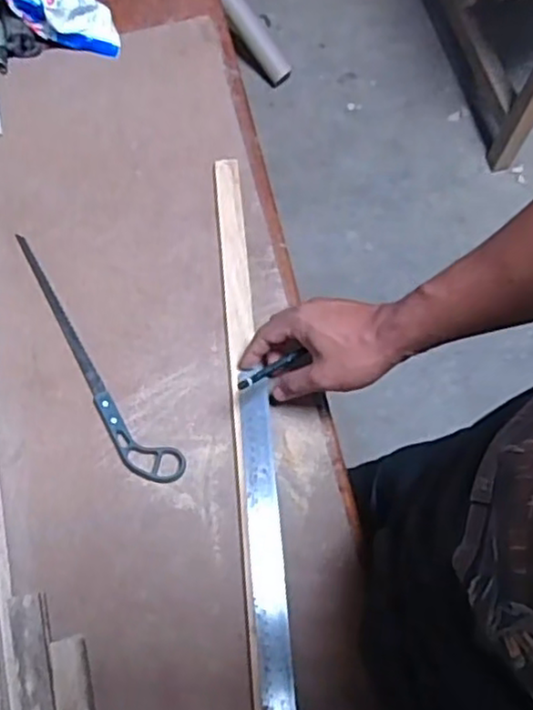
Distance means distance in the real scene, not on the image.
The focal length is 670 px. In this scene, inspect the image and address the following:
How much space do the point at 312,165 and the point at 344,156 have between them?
8.4 centimetres

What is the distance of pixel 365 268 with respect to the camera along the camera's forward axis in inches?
63.78

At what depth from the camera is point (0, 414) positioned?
0.65 metres

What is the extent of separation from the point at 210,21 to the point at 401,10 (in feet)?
3.88

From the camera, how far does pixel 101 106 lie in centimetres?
80.3

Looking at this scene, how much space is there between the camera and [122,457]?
63.7 centimetres

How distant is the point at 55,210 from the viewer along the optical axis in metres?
0.75

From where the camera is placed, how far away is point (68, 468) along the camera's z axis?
631 millimetres

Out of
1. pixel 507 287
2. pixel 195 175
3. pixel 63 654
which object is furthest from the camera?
pixel 195 175

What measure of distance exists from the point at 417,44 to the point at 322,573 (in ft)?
5.27

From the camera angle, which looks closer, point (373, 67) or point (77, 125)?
point (77, 125)

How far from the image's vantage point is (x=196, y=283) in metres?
0.71

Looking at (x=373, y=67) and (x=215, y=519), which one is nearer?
(x=215, y=519)

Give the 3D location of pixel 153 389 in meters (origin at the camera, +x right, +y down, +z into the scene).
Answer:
(-0.116, 0.036, 0.667)

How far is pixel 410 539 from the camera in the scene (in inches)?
17.78

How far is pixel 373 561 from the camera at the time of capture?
609mm

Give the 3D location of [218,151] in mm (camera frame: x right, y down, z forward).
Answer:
(-57, -226, 773)

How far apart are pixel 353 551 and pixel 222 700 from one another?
0.575 ft

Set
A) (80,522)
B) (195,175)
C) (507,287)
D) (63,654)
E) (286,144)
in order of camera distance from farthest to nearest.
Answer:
(286,144), (195,175), (80,522), (63,654), (507,287)

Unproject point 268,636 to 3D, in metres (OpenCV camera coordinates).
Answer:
(0.001, 0.248, 0.568)

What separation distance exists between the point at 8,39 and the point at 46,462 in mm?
535

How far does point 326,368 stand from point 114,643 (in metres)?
0.31

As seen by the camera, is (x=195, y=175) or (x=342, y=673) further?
(x=195, y=175)
